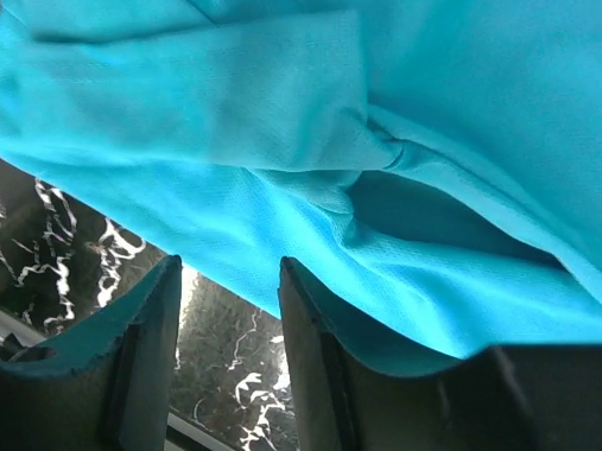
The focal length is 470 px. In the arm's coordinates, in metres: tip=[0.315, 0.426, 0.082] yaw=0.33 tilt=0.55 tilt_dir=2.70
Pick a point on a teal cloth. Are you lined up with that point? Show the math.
Teal cloth: at (365, 96)
Where the gripper would land: (281, 195)
Offset right in the image ≈ 0.031 m
Offset up in the image ≈ 0.048 m
Image right, in the arm's axes = (cos(yaw), sin(yaw)) = (cos(0.33), sin(0.33)) = (0.946, 0.324)
Image up, in the arm's axes = (-sin(yaw), cos(yaw)) = (-0.324, 0.946)
Move = offset right * image right + offset up * image up = 0.031 * (0.946, 0.324) + 0.048 * (-0.324, 0.946) = (0.014, 0.055) m
Target = tip + move = (0.315, 0.426) + (0.014, 0.055) = (0.329, 0.481) m
Distance to move = sqrt(0.014^2 + 0.055^2) = 0.057 m
Lined up (within 0.02 m)? 0.057 >= 0.02, so no
